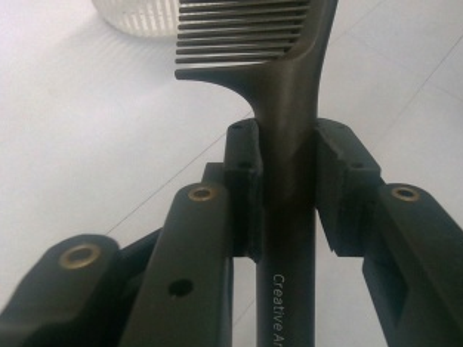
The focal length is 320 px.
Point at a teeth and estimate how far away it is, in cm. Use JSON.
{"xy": [235, 31], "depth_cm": 9.2}
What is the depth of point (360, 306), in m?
0.19
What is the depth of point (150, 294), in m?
0.05
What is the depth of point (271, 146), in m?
0.10
